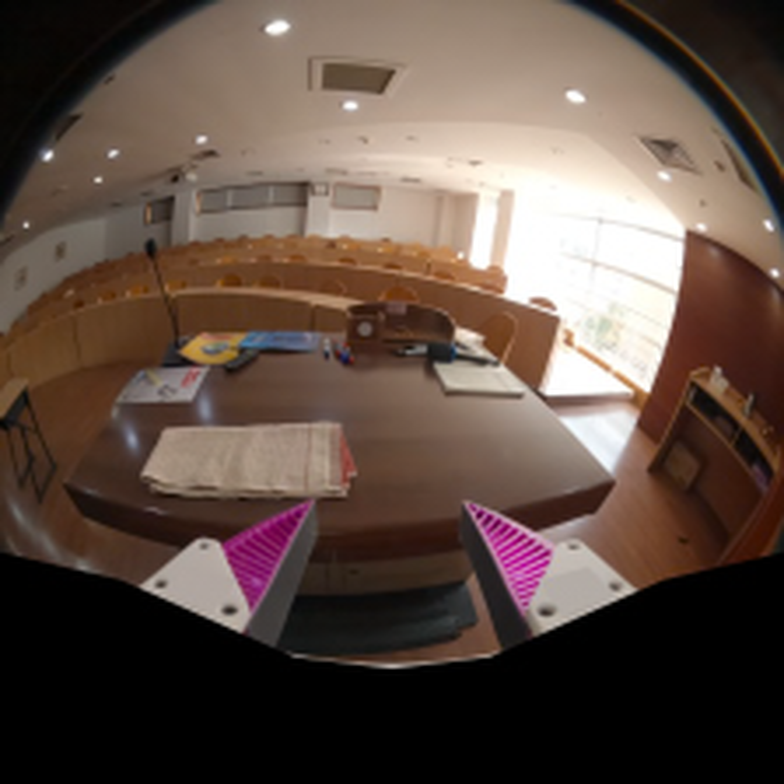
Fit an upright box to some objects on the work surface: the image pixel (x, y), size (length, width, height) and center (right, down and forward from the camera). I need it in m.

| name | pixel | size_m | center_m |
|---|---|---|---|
| folded beige towel | [260, 460] | [0.384, 0.172, 0.020] | [-0.274, 0.121, 0.498] |

